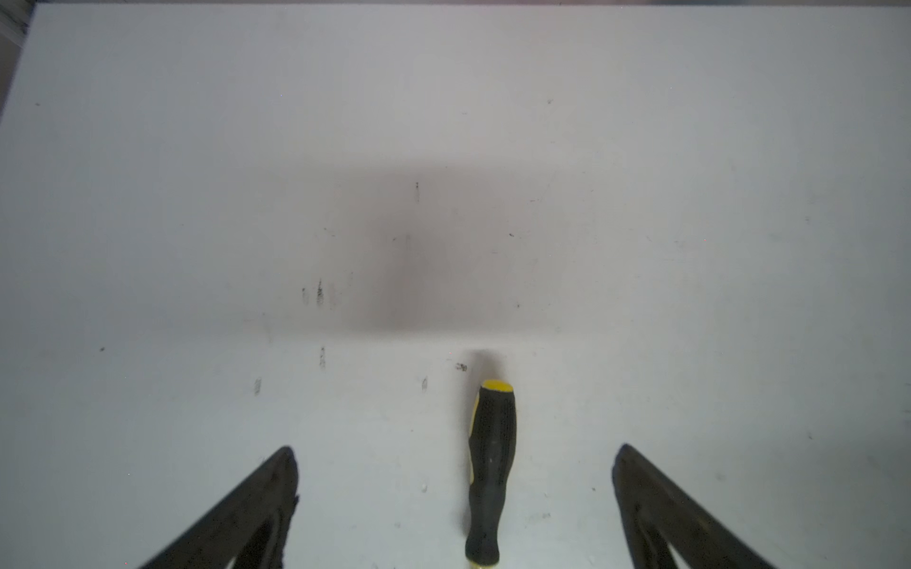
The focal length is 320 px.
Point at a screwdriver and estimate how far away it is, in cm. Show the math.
Position in the image: (491, 435)
Opposite edges: (470, 472), (508, 474)
Size in the image = sqrt((508 - 470)^2 + (474 - 472)^2) = 38 px
Real size: about 2.0 cm
Depth = focal length * real size / size in the image = 320 * 2.0 / 38 = 16.8 cm
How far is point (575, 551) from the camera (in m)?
0.17
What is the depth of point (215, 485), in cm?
17.9
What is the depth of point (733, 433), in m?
0.19
